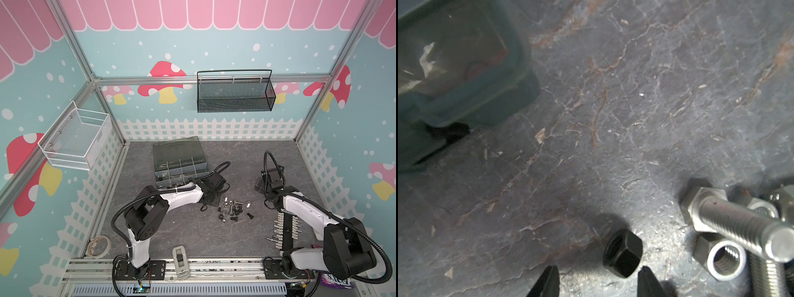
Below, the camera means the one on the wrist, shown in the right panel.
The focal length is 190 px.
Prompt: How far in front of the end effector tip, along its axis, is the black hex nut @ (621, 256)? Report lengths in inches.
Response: Around 0.4 in forward.

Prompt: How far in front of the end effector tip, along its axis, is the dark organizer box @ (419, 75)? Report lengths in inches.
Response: Around 1.9 in forward.

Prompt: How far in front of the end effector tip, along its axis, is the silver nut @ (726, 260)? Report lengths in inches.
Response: Around 0.8 in forward.

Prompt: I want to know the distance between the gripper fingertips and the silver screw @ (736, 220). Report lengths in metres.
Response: I estimate 0.069 m.

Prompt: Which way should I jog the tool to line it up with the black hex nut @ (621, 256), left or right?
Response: From what I can see, right.

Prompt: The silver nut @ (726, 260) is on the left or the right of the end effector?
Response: Right!

